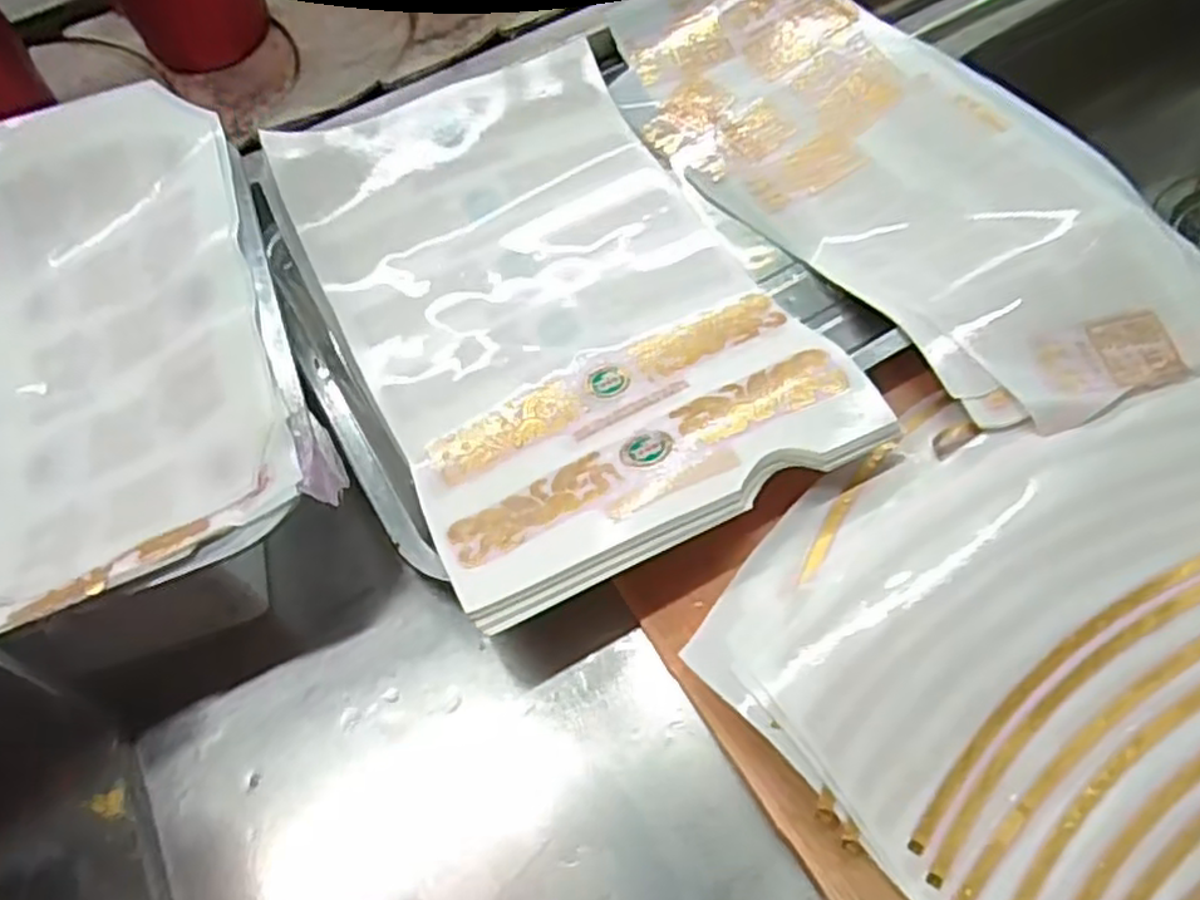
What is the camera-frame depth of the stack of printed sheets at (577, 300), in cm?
40.0
